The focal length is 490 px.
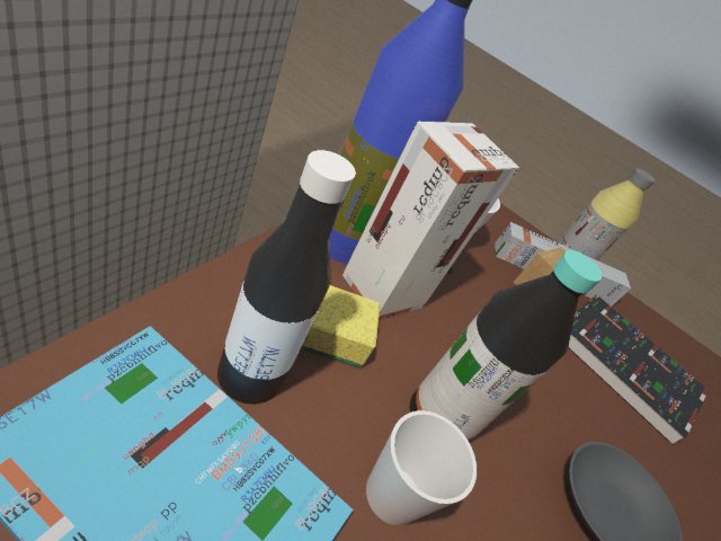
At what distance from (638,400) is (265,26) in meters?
0.843

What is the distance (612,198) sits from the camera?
69.5cm

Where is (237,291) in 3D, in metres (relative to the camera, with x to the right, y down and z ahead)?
(-0.127, 0.021, 0.504)

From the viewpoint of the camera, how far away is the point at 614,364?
2.020ft

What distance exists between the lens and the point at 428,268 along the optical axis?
516 millimetres

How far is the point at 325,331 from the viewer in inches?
18.11

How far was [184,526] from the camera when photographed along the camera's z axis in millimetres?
329

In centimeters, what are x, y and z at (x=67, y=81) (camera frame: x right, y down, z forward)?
(-39.4, -25.4, 66.0)

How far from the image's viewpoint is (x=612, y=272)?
2.394 ft

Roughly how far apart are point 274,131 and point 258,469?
2.129 meters

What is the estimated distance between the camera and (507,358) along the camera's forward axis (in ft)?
1.228

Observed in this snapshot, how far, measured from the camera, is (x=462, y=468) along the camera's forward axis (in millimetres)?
379

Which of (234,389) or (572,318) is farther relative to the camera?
(234,389)

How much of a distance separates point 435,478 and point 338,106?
8.495 feet

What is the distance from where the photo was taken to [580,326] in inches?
25.48

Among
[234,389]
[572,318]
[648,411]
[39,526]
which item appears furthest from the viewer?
[648,411]

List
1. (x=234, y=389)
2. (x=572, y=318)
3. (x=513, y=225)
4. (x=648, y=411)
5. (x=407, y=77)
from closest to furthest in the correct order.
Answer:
(x=572, y=318) < (x=234, y=389) < (x=407, y=77) < (x=648, y=411) < (x=513, y=225)

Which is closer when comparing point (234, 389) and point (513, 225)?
point (234, 389)

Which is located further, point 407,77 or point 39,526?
point 407,77

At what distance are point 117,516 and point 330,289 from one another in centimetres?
26.1

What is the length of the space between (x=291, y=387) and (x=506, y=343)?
0.198m

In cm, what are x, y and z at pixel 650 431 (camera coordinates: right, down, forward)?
(34.5, 19.1, 58.4)

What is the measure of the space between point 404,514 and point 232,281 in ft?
0.914
